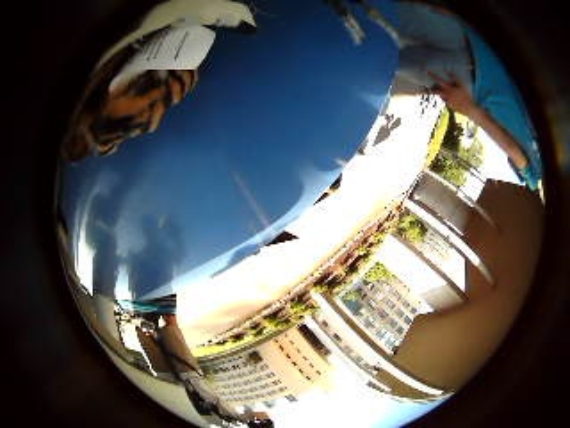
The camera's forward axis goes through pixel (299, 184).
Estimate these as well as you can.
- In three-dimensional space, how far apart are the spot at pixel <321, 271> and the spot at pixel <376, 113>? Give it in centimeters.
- Approx. 448.6 centimeters.
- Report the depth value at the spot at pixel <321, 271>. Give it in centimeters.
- Approx. 388.6 centimeters.
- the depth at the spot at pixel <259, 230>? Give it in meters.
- Approx. 0.213 meters.
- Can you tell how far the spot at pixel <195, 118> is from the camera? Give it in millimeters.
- Approx. 84 millimeters.
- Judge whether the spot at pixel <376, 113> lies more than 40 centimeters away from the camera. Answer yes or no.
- No.
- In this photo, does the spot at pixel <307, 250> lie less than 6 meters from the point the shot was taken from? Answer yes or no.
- Yes.
